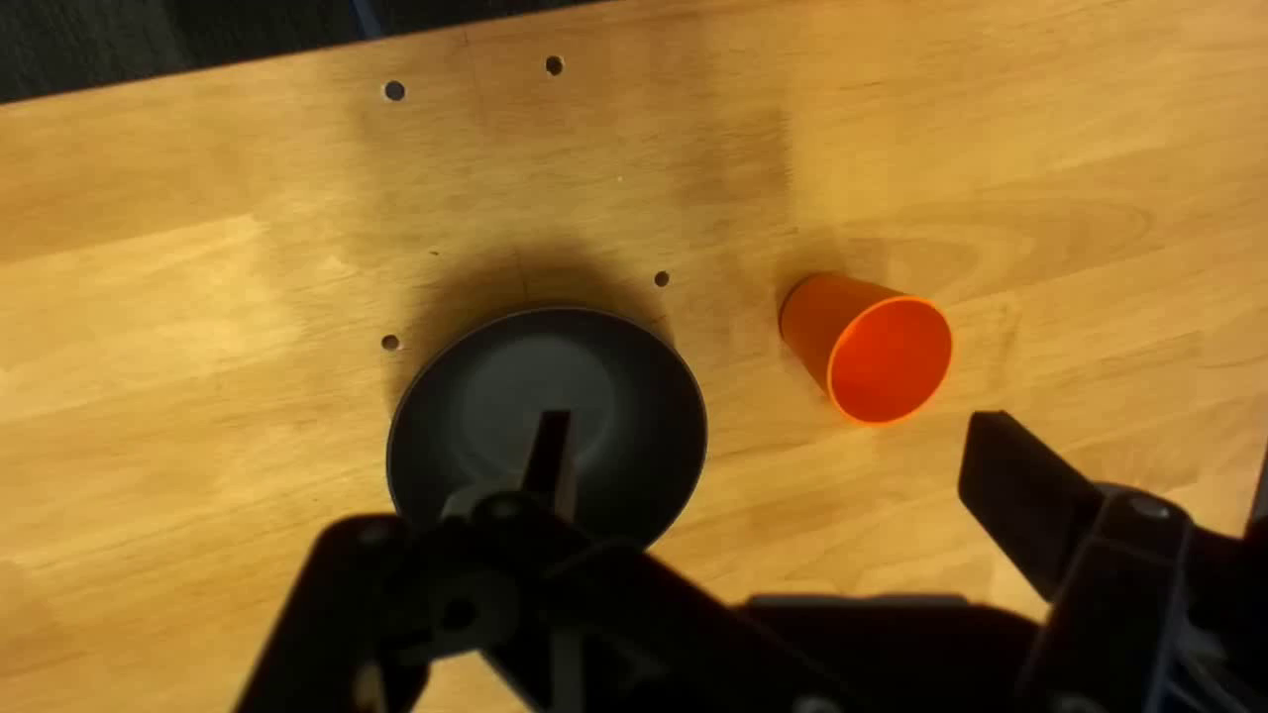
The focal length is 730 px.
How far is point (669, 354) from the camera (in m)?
0.400
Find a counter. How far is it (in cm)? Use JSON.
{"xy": [179, 277], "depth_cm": 37.0}
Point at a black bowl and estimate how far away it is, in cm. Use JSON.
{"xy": [530, 380], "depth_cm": 43.6}
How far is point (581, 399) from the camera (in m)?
0.449
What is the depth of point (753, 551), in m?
0.530
